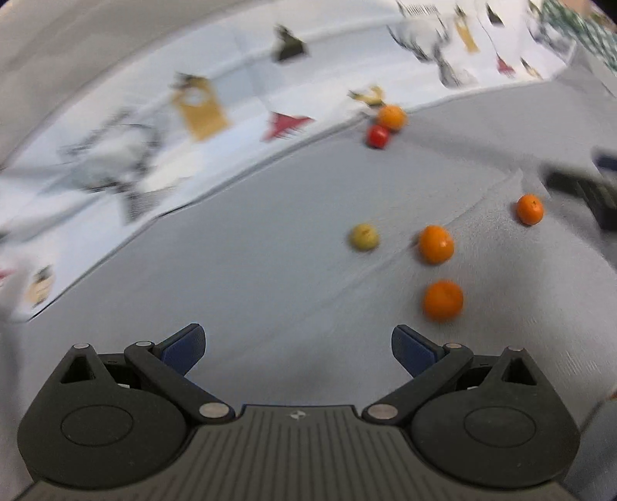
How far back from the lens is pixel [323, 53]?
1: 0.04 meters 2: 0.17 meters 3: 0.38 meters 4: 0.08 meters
3
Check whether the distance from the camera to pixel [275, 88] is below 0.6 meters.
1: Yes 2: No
1
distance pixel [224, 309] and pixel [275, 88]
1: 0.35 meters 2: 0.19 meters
1
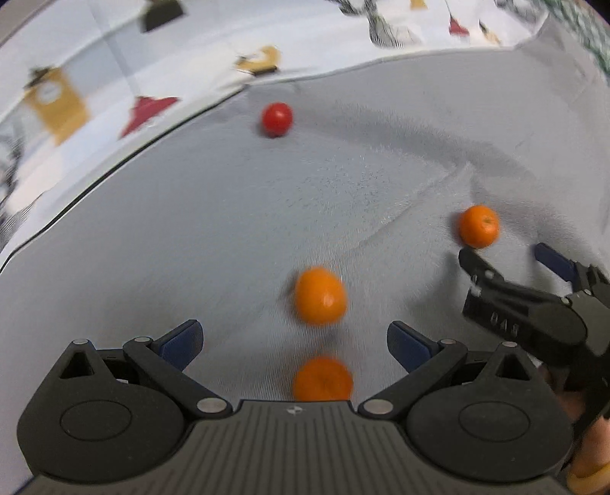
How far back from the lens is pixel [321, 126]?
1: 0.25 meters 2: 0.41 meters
1
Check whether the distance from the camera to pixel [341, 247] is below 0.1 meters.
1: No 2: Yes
1
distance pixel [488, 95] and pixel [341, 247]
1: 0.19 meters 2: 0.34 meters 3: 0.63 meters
2
